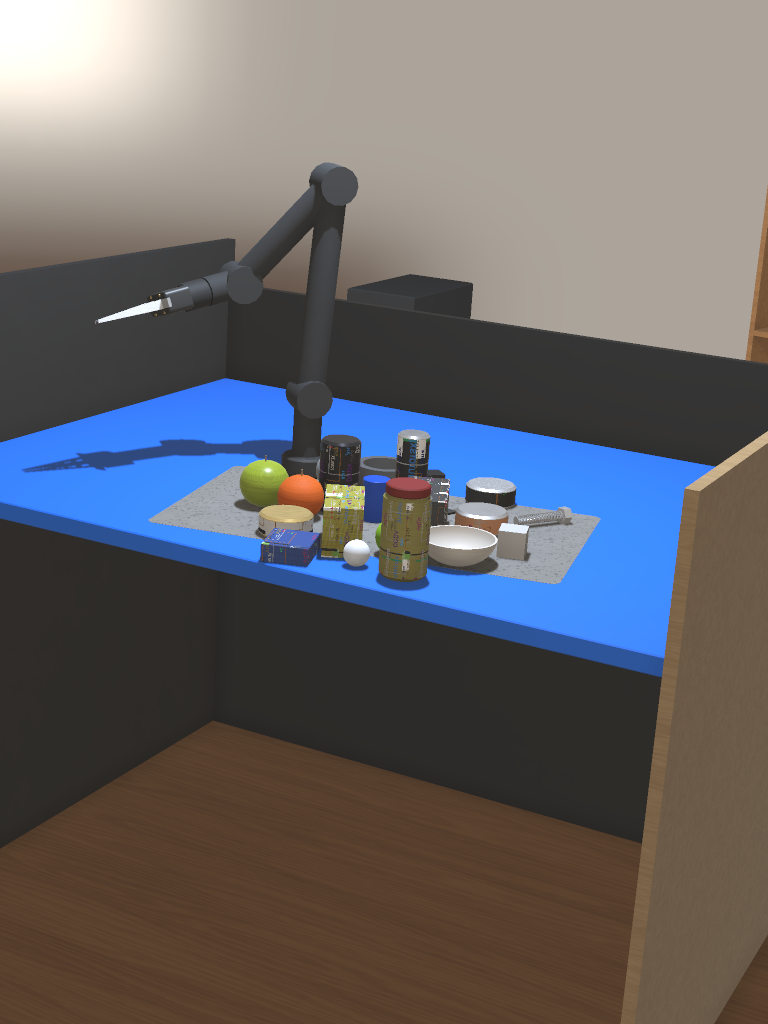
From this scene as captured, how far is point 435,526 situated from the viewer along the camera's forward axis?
2.542m

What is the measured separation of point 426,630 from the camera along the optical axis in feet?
11.629

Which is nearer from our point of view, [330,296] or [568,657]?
[330,296]

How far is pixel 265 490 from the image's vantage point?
2.675 metres

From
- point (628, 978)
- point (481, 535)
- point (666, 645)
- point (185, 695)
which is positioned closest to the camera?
point (666, 645)

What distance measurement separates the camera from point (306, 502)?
2630mm

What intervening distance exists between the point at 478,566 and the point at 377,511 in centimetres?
24.4

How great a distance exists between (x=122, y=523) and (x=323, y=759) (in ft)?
4.180

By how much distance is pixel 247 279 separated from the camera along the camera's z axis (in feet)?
9.323

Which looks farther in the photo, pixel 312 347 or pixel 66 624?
pixel 66 624

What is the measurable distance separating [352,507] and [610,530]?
485 mm

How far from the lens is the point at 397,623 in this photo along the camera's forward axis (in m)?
3.575

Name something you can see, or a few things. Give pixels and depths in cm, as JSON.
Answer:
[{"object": "ball", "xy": [356, 553], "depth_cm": 243.2}, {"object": "cylinder", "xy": [374, 497], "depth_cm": 265.5}]

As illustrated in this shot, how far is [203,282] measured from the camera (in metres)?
2.816

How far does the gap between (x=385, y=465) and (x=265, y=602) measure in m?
0.929

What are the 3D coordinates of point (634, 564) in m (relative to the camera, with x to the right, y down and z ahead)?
(0.385, 0.081, 2.548)

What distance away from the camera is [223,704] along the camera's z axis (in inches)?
151.44

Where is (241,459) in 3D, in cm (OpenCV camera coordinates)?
(-25.7, -9.5, 299.4)
